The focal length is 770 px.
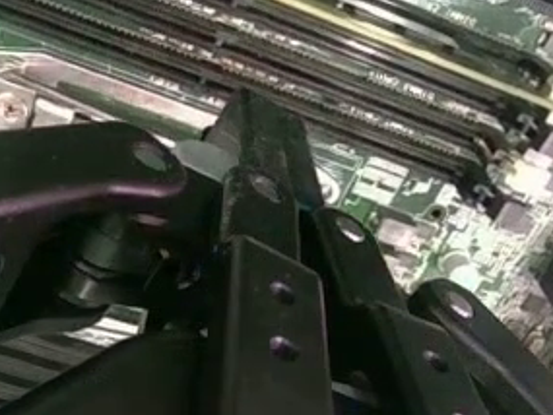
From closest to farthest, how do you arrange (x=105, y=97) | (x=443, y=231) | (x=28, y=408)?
(x=28, y=408) < (x=105, y=97) < (x=443, y=231)

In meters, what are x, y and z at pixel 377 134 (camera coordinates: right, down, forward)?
(0.025, -0.019, 0.197)

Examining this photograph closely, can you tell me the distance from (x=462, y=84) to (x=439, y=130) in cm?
1.3

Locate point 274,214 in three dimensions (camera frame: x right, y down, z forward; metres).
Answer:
(-0.001, 0.001, 0.116)

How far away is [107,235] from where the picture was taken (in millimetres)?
103

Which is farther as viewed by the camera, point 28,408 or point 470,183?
point 470,183

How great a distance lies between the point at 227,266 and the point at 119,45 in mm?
102

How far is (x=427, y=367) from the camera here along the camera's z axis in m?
0.094

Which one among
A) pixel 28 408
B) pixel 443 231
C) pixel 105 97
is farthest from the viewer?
pixel 443 231

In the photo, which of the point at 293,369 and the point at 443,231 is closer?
the point at 293,369

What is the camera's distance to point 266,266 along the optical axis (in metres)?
0.096

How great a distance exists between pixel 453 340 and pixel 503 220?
0.097 meters

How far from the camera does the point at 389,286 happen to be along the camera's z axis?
118mm

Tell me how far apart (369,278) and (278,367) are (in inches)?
1.56

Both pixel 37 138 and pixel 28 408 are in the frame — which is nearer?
pixel 28 408

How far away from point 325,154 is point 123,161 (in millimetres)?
103

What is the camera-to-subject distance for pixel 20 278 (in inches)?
3.99

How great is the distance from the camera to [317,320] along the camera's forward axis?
0.300 feet

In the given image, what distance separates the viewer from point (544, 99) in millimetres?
179

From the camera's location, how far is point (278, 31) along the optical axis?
0.183 m

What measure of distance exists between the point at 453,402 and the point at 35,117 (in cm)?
13.1

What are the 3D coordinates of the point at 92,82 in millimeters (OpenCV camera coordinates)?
(-46, -31, 185)

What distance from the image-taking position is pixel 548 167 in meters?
0.209
